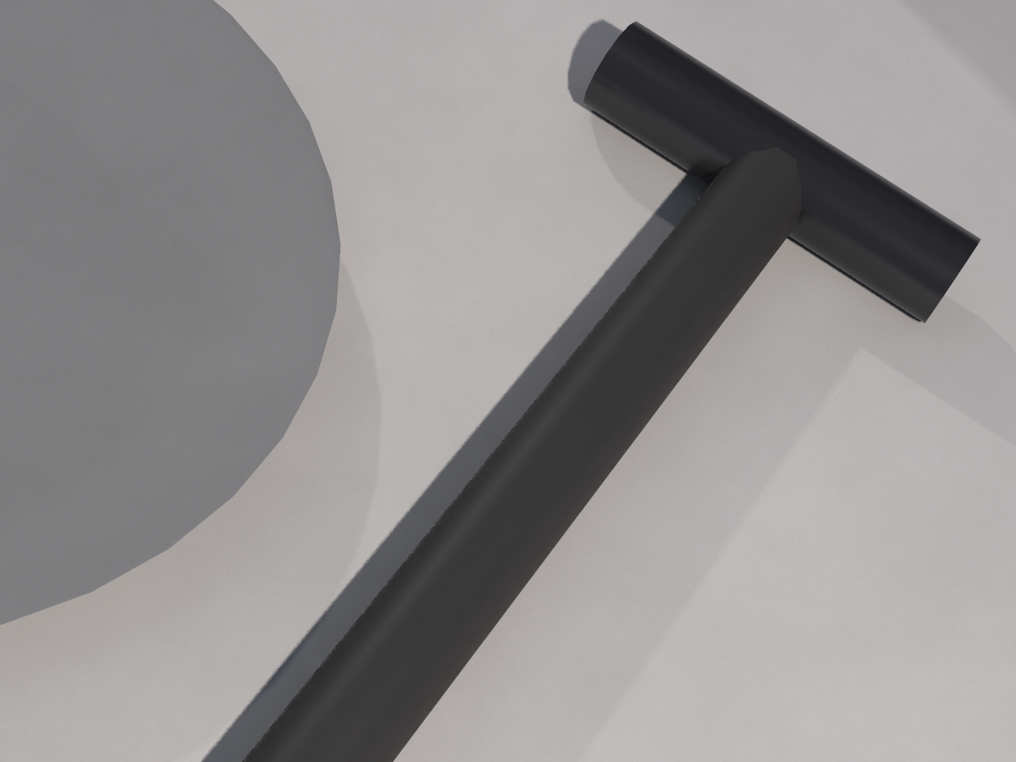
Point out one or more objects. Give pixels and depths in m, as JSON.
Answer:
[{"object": "hammer", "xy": [615, 380], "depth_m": 0.485}]

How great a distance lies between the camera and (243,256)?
1.625 ft

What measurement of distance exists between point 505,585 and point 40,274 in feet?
0.45

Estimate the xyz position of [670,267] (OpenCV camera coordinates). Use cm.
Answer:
(4.1, -2.8, 51.1)

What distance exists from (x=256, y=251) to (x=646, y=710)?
14.4 centimetres

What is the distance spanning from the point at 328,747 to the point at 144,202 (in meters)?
0.16

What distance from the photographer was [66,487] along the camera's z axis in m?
0.45

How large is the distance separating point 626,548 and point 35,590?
142 mm

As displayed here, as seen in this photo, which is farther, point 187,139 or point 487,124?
point 487,124

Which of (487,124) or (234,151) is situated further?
(487,124)

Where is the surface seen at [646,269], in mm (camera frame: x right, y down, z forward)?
(35, -28, 514)

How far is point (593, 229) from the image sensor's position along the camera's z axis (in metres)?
0.54

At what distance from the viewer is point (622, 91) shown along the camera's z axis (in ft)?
1.80

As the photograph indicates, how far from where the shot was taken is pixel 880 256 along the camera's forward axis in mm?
537

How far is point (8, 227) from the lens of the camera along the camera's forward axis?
495mm

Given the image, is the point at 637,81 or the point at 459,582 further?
the point at 637,81

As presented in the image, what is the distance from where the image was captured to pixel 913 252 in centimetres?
53.4

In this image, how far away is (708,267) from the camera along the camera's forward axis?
51.2cm
